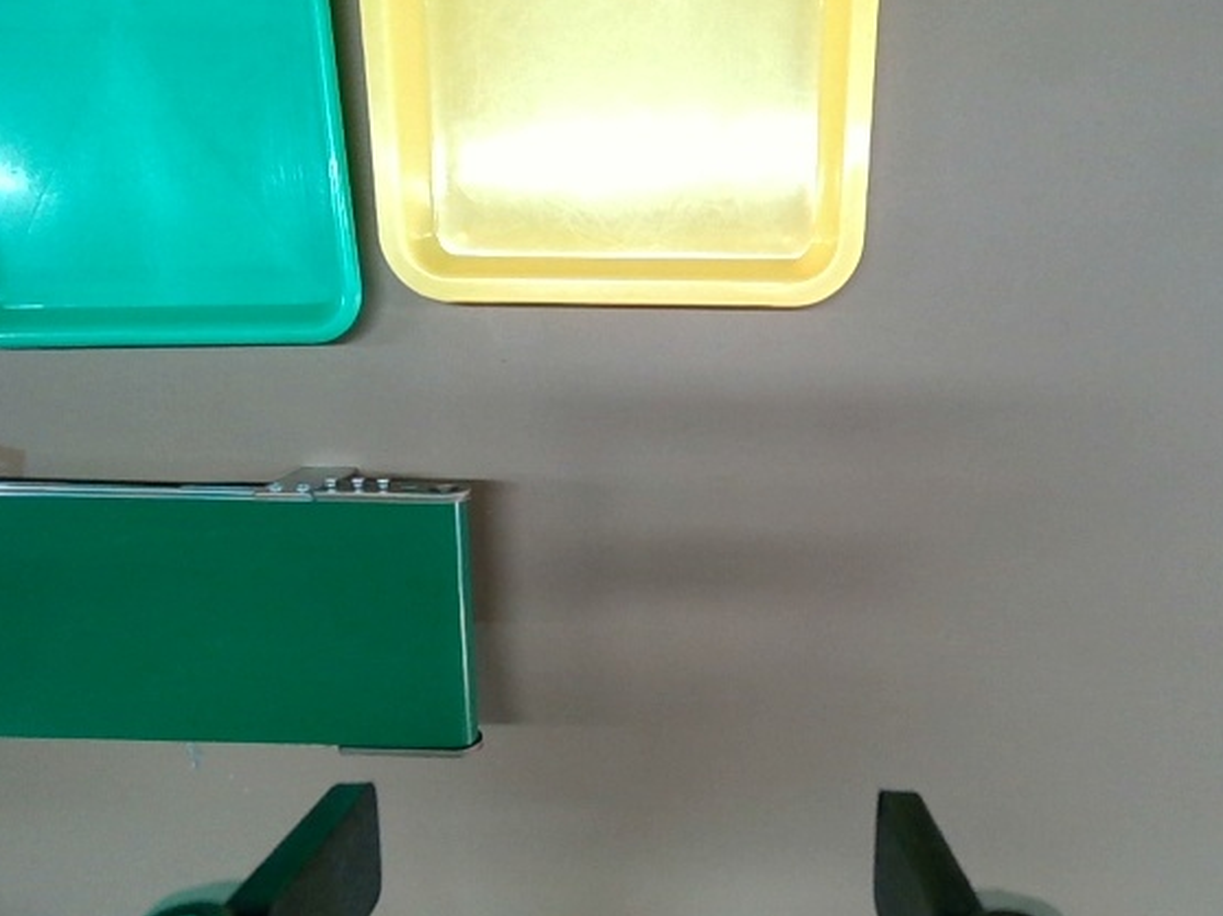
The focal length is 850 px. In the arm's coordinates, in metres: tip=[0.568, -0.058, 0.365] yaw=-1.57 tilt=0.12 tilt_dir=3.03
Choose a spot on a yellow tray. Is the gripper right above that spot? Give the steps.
Yellow tray: pixel (601, 136)
Where the gripper would land: (675, 458)
Offset right in the picture ~ -0.039 m
Offset up in the picture ~ 0.183 m
Picture right, in the arm's axes = (cos(yaw), sin(yaw)) = (cos(-1.57), sin(-1.57)) = (0.001, -1.000)
Picture up, in the arm's axes = (-sin(yaw), cos(yaw)) = (1.000, 0.001)
Move = offset right * picture right + offset up * picture up = -0.039 * (0.001, -1.000) + 0.183 * (1.000, 0.001) = (0.183, 0.039) m
Goal = tip + move = (0.568, -0.058) + (0.183, 0.039) = (0.751, -0.019) m
Length of the move = sqrt(0.183**2 + 0.039**2) = 0.187 m
Lined up (within 0.02 m)? 0.187 >= 0.02, so no
